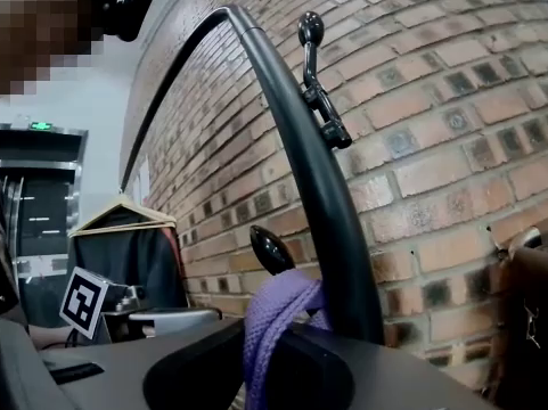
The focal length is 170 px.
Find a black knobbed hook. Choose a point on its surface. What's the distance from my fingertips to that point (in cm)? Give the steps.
Where the fingertips would meet: at (246, 305), depth ≈ 10.7 cm
Black knobbed hook: at (271, 251), depth ≈ 12.1 cm
Forward = object depth - fingertip depth = 12.1 - 10.7 = 1.4 cm
Right of the fingertips ≈ 1.8 cm
Down from the fingertips ≈ -3.4 cm
Total distance = √(forward² + right² + down²) = √(1.4² + 1.8² + (-3.4)²) = 4.1 cm
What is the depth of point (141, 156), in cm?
111.4
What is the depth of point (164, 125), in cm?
82.3
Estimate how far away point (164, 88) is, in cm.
30.6
